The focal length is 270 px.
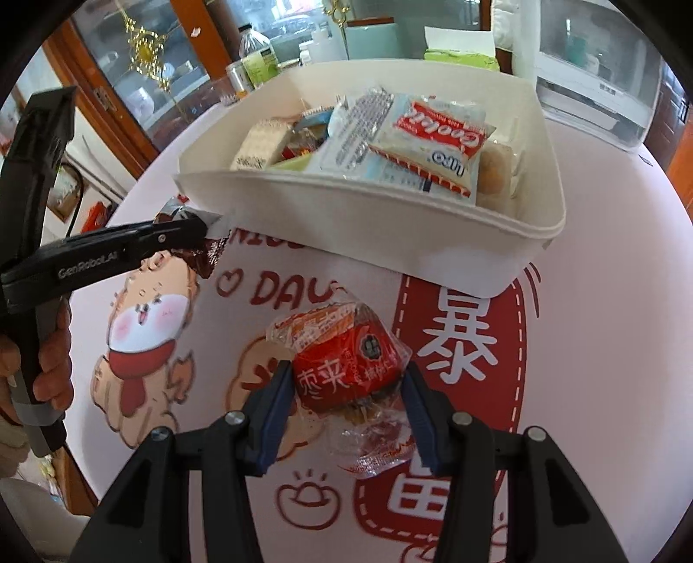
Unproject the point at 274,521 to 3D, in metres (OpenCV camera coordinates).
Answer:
(-0.050, 0.153, 0.128)

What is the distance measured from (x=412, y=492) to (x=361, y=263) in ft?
0.538

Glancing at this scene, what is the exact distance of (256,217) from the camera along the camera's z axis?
199mm

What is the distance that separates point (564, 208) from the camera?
84 millimetres

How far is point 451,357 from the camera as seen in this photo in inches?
6.14

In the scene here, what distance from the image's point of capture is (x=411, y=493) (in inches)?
4.89

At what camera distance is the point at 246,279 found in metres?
0.216

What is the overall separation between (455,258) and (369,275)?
2.85 inches

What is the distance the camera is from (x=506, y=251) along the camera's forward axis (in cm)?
10.7

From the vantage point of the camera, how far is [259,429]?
2.89 inches

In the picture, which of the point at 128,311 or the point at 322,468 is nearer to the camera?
the point at 322,468

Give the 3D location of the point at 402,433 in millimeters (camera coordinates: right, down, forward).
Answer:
(26, 64, 113)

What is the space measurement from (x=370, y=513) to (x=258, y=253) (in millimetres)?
222

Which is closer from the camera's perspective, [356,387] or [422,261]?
[356,387]

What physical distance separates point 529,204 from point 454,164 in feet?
0.221

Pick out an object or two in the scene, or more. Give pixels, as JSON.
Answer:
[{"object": "pink printed tablecloth", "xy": [607, 347]}]

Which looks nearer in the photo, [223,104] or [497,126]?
[497,126]

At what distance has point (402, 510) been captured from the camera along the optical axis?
120 mm
